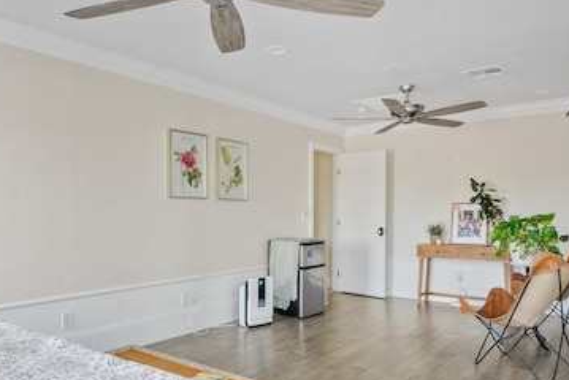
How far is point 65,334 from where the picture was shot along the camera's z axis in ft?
11.6

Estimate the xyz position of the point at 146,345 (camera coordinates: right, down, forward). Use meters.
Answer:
(-1.25, 1.42, 4.12)

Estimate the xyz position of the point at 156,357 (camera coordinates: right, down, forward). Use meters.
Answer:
(-0.78, 1.02, 2.76)

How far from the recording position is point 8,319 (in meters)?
3.20

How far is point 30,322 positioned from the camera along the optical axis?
3325 mm

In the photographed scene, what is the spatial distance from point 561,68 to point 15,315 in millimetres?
4991

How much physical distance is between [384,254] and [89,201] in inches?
165

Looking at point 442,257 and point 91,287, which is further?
point 442,257

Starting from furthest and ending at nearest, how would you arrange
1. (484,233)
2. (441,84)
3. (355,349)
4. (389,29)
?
(484,233) > (441,84) > (355,349) > (389,29)

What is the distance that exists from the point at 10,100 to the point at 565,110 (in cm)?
577

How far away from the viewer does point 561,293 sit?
3795mm

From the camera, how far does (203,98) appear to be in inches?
193

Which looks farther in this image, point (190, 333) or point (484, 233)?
point (484, 233)

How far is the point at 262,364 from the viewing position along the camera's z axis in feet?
12.0

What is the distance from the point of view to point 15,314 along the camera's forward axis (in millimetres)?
3237

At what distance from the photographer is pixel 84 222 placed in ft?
12.2

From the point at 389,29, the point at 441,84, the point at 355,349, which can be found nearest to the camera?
the point at 389,29

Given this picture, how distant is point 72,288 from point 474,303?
485cm

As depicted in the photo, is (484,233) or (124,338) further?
(484,233)

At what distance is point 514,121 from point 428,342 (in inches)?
126

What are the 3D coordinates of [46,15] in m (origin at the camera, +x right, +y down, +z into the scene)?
(-1.60, -1.16, 3.16)

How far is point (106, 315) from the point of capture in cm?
383

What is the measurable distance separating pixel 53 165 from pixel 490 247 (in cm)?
497
